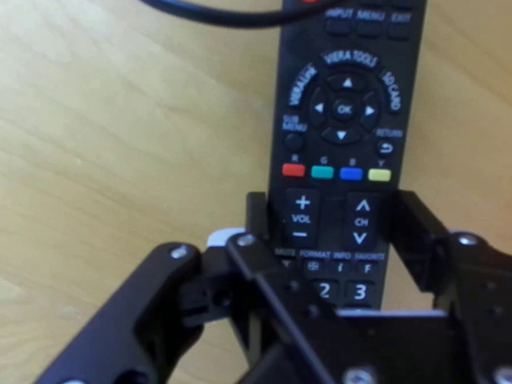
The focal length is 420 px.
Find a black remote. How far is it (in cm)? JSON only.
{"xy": [349, 49], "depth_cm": 14.8}
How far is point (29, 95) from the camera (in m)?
0.190
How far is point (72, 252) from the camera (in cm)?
20.9
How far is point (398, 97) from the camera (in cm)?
15.2
